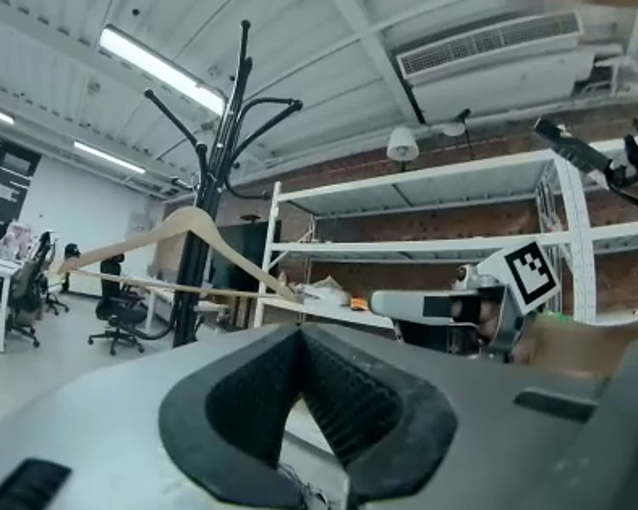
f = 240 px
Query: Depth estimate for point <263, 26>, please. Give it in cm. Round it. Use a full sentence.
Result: Measured from the camera, point <263, 26> is 125 centimeters away.
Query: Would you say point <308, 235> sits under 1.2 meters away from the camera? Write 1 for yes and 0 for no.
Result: 0
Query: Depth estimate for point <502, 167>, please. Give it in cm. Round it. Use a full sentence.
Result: In this image, the depth of point <502, 167> is roughly 113 centimeters.
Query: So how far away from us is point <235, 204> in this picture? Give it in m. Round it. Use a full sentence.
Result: Along the camera's viewing axis, point <235, 204> is 3.46 meters out.
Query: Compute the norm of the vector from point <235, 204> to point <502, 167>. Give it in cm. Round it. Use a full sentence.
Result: Taking depth into account, point <235, 204> and point <502, 167> are 326 centimeters apart.
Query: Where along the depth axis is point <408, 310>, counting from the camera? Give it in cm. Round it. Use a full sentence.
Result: Looking through the camera, point <408, 310> is about 24 centimeters away.
